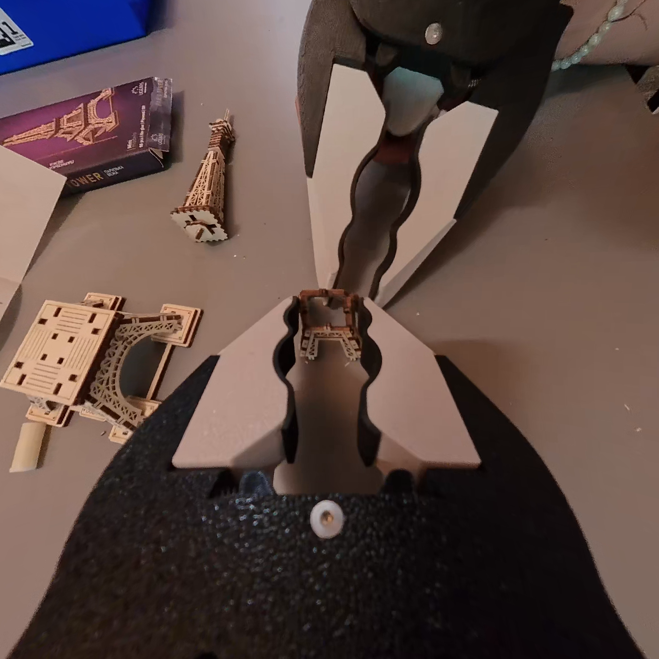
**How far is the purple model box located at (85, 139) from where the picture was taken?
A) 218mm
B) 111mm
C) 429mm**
A)

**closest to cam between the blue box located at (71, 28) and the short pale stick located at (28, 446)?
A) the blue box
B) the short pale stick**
B)

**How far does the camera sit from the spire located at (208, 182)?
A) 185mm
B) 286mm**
A)

